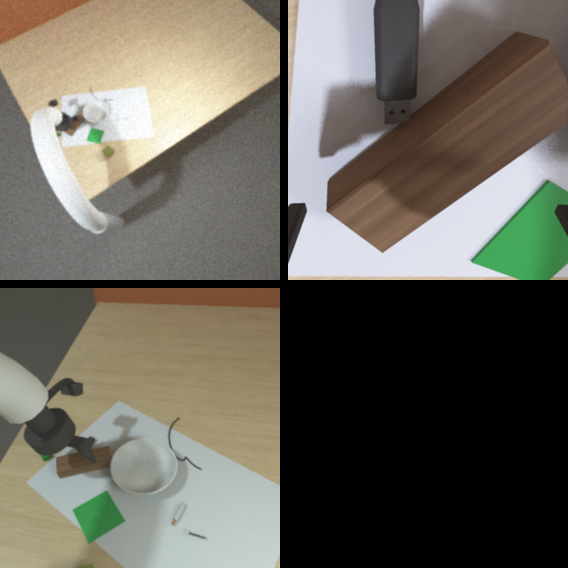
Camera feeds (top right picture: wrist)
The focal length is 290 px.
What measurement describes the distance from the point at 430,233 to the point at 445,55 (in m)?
0.107

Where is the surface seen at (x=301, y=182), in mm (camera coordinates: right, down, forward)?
(-63, 22, 141)

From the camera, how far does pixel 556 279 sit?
0.243 meters

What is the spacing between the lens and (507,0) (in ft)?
0.419

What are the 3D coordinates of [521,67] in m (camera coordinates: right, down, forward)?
(0.035, -0.027, 0.116)

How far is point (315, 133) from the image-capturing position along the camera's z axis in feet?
0.429

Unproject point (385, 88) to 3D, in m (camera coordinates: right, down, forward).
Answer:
(-0.018, -0.021, 0.120)

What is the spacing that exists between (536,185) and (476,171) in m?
0.068

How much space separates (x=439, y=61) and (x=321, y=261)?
133mm

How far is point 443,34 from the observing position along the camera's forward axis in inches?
4.98

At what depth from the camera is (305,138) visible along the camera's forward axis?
5.13 inches

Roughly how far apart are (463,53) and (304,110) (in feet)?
0.246

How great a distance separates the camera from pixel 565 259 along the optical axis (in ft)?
0.745

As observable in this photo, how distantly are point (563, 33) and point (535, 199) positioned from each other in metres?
0.096

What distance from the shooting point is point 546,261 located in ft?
0.729

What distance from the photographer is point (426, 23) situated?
122 mm

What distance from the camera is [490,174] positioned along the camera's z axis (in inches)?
5.42
